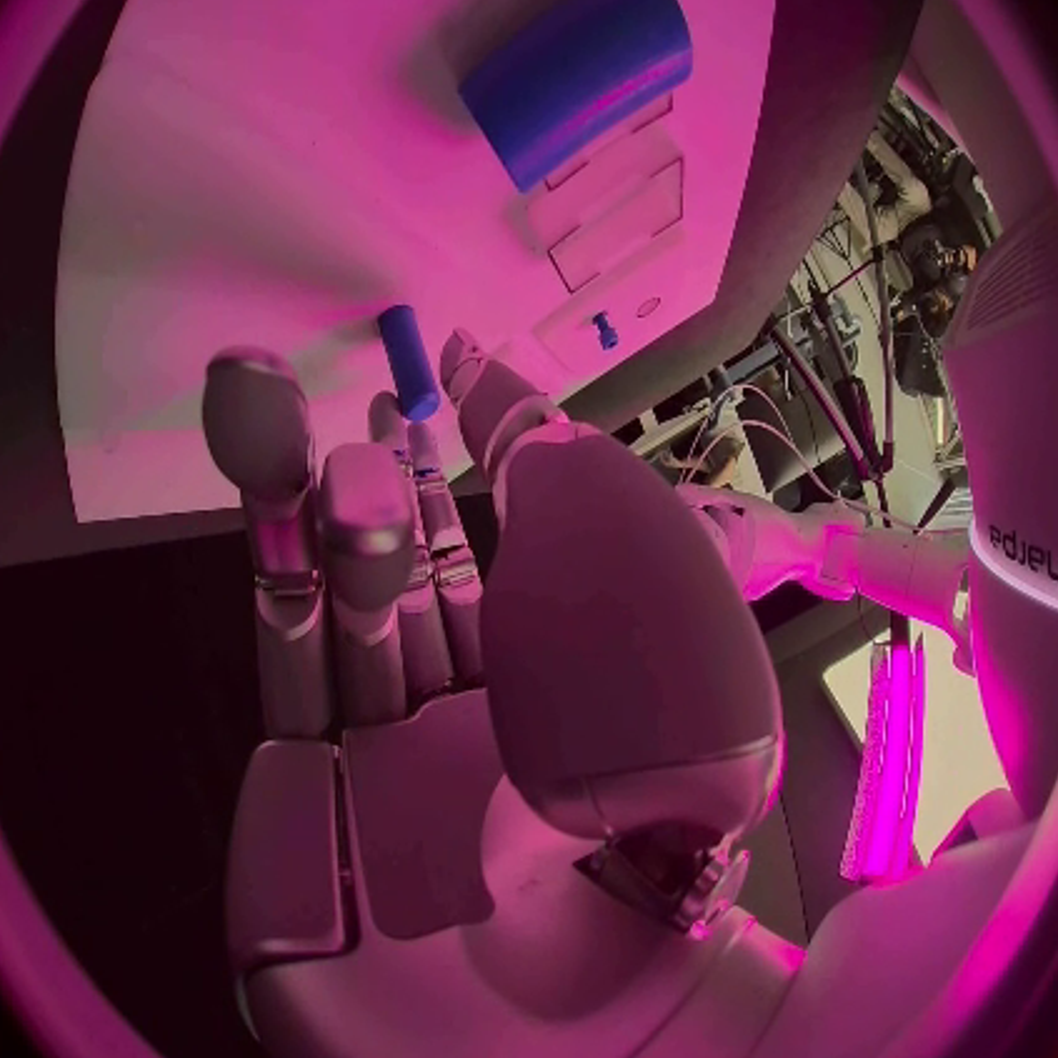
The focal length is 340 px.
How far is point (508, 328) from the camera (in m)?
0.202
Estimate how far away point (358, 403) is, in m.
0.190
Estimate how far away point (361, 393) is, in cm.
18.3
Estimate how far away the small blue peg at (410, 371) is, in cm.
12.8
